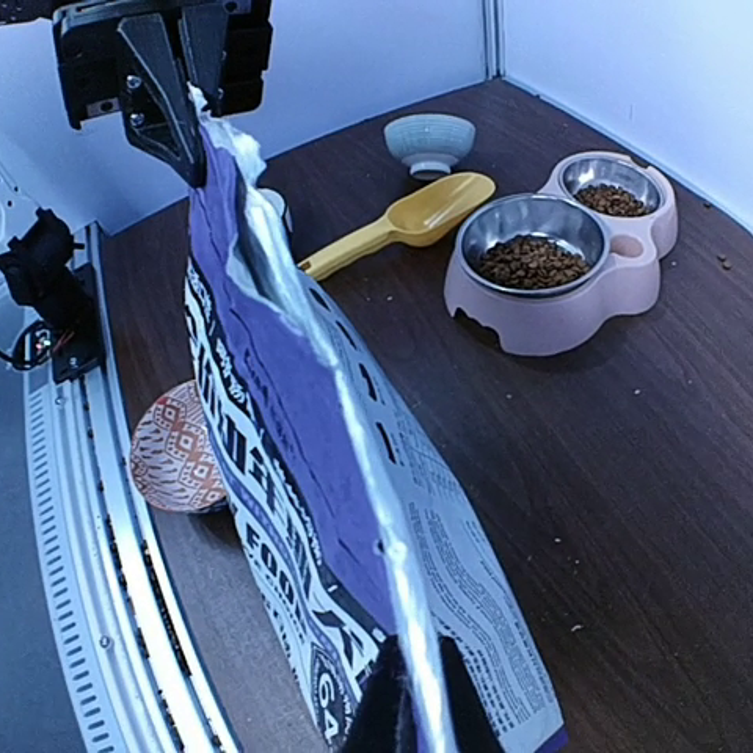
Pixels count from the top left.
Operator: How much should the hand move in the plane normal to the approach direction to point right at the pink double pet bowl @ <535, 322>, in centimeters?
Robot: right 10.1 cm, then down 5.1 cm
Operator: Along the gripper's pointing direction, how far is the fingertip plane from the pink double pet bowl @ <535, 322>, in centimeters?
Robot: 36.1 cm
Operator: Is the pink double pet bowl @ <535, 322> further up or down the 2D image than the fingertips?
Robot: up
